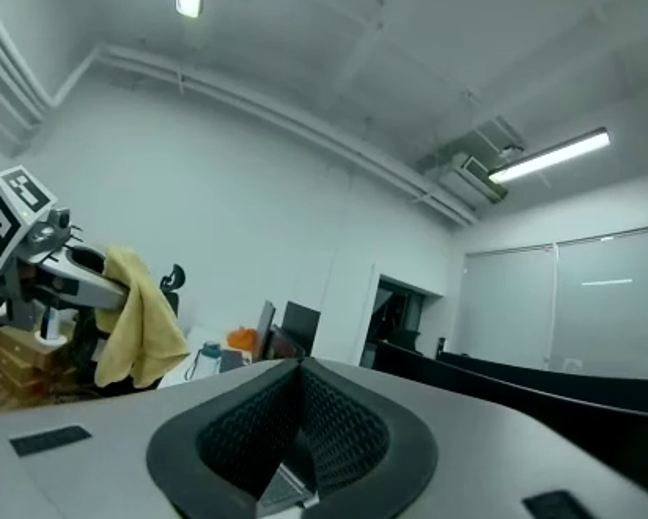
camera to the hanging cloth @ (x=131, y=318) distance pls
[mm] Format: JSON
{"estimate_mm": 205}
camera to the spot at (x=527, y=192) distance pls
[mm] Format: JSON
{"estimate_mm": 2349}
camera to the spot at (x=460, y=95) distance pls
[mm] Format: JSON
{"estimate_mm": 1989}
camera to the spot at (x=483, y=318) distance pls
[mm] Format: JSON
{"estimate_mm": 2561}
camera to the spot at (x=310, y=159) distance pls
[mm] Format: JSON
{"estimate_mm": 2518}
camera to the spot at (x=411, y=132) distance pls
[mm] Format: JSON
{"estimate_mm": 2711}
